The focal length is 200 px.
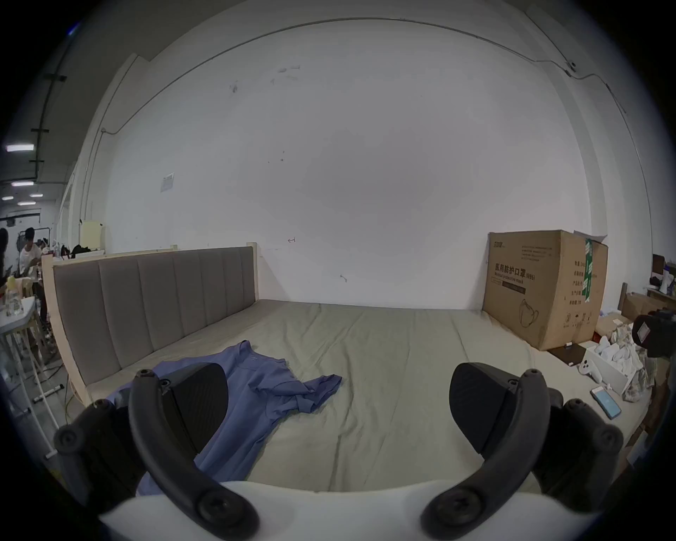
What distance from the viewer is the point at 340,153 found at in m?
1.130

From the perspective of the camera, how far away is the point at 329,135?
3.684ft

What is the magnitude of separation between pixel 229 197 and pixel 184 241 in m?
0.607

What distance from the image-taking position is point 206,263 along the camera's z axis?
811mm

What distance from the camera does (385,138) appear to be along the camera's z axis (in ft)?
3.514

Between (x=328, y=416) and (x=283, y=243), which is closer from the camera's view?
(x=328, y=416)

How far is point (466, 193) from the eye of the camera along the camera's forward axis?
1034mm

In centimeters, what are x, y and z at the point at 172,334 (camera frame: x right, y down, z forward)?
(-66.0, 25.0, 59.3)

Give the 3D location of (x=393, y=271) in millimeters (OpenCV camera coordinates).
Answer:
(334, 3, 1178)

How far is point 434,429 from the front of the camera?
30.8cm

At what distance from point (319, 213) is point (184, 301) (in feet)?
2.922

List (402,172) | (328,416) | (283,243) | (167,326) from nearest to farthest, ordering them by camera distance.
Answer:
(328,416), (167,326), (402,172), (283,243)

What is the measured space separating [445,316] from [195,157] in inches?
88.24

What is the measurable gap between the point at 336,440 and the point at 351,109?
1.629 m

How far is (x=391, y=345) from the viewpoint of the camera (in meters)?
0.716

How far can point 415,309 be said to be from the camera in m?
1.144

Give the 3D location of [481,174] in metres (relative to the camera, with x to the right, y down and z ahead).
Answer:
(0.930, -0.631, 0.991)

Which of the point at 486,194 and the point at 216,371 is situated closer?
the point at 216,371

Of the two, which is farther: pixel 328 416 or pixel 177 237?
pixel 177 237

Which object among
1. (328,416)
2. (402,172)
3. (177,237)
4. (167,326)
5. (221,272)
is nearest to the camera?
(328,416)

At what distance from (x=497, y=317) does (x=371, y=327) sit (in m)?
0.779

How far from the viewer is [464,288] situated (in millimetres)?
1115

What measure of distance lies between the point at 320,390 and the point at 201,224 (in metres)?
1.541
